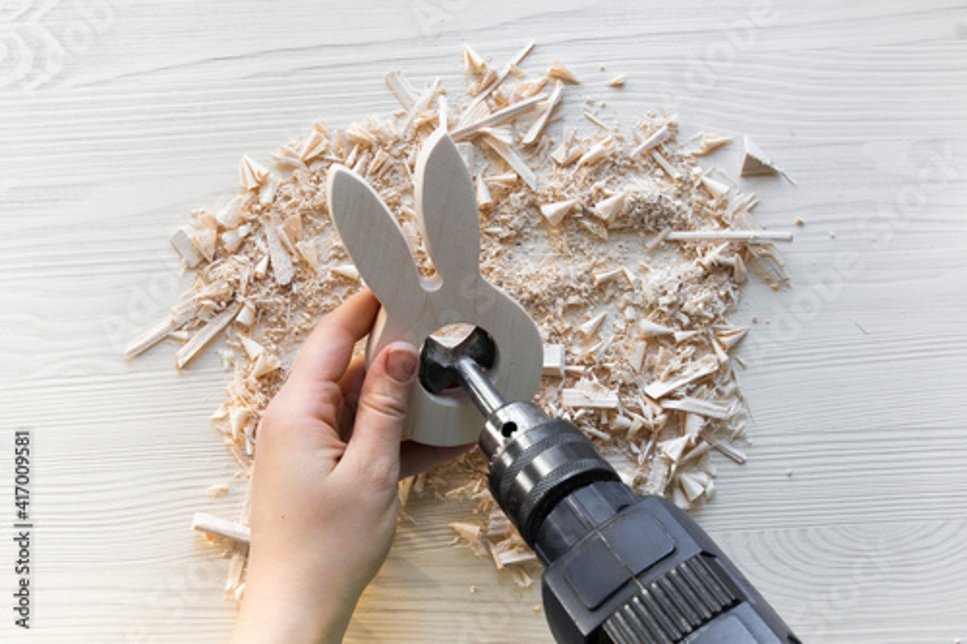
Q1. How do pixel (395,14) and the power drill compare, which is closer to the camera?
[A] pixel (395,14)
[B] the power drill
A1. B

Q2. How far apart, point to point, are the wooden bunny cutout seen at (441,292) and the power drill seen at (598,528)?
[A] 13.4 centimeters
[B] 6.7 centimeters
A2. A

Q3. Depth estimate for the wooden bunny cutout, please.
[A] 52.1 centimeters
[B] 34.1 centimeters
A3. A

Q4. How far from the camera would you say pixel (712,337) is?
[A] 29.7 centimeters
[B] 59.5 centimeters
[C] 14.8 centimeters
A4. B

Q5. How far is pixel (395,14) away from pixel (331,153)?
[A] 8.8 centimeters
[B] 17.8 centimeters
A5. A

